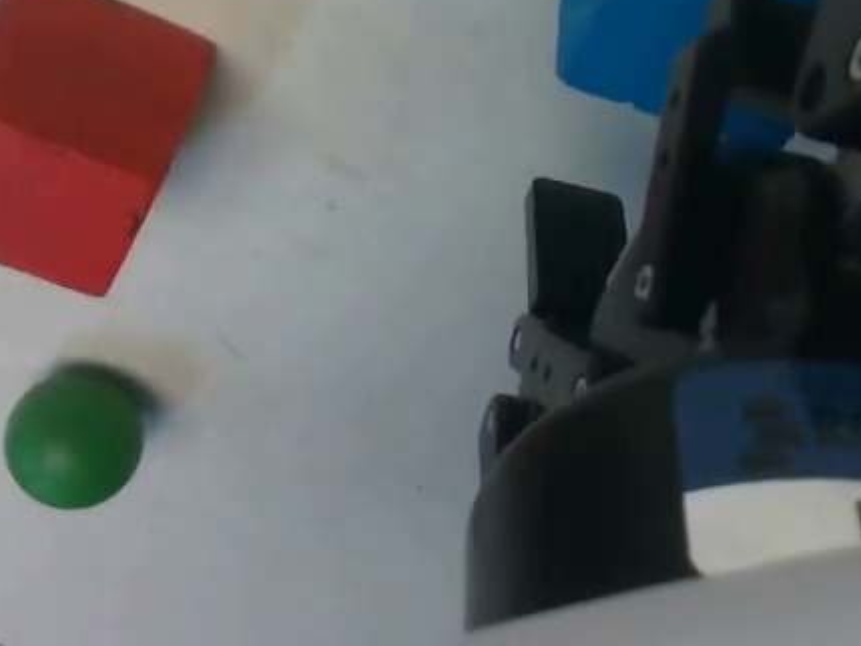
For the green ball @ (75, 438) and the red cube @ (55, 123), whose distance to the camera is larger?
The green ball.
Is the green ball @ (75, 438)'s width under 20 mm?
No.
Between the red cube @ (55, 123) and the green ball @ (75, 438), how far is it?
15.7 cm.
